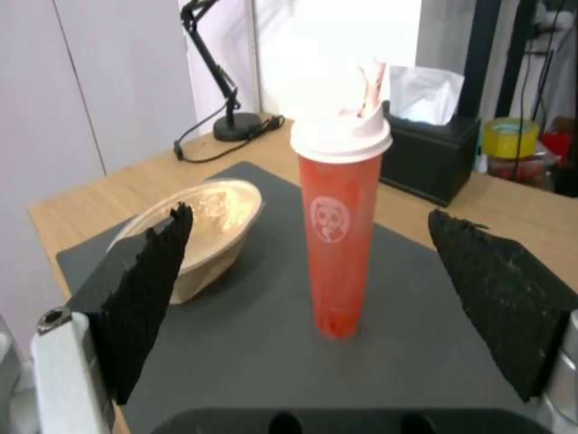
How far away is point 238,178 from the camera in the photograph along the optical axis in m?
0.66

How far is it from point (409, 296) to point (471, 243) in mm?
313

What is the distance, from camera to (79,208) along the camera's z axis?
613 mm

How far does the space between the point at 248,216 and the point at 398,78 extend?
35.2cm

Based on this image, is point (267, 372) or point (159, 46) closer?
point (267, 372)

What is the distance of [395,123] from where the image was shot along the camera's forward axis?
0.55m

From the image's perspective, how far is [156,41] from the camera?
107.5cm

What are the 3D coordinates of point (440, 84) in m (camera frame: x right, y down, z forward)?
(0.266, -0.175, 0.510)

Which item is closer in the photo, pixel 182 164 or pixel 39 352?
pixel 39 352

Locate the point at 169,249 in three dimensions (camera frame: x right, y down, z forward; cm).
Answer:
(-4.3, 0.9, 10.6)

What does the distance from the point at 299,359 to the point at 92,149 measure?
40.61 inches

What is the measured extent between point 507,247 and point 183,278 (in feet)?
1.06

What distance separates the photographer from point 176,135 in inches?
48.16

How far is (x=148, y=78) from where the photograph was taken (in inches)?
42.84

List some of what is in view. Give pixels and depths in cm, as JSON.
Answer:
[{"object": "cup", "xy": [341, 240], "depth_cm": 27.3}]

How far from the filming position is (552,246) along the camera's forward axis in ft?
1.45

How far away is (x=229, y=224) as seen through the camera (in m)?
0.46
